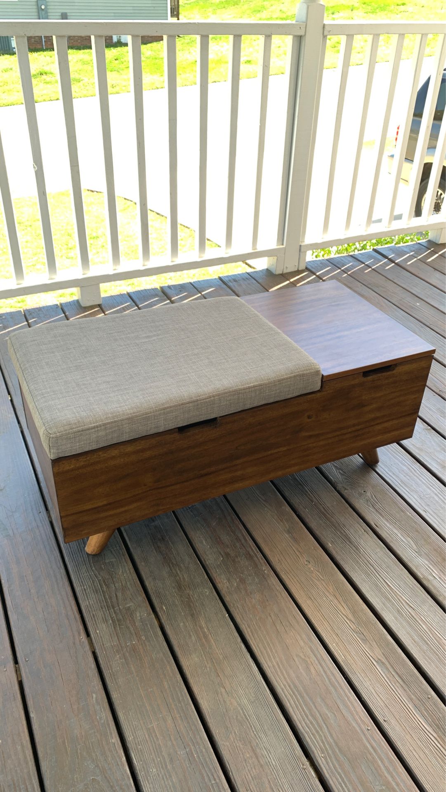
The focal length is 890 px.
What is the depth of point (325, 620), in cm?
186.7
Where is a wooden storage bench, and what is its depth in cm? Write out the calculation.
Location: (231, 438)
Edges: (38, 451), (431, 349)
Size in the image = √((431 - 38)² + (451 - 349)²) = 406 px
Actual size ≈ 90.1 cm
Depth = focal length · actual size / size in the image = 890 · 90.1 / 406 = 197.5 cm
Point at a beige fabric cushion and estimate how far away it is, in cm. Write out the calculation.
Location: (154, 371)
Edges: (23, 387), (306, 354)
Size in the image = √((306 - 23)² + (387 - 354)²) = 285 px
Actual size ≈ 60.9 cm
Depth = focal length · actual size / size in the image = 890 · 60.9 / 285 = 190.2 cm
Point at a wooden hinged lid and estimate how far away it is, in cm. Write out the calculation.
Location: (338, 328)
Edges: (243, 297), (432, 354)
Size in the image = √((432 - 243)² + (354 - 297)²) = 197 px
Actual size ≈ 47.6 cm
Depth = focal length · actual size / size in the image = 890 · 47.6 / 197 = 215.0 cm
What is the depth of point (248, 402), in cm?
189.6
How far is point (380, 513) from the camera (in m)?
2.125
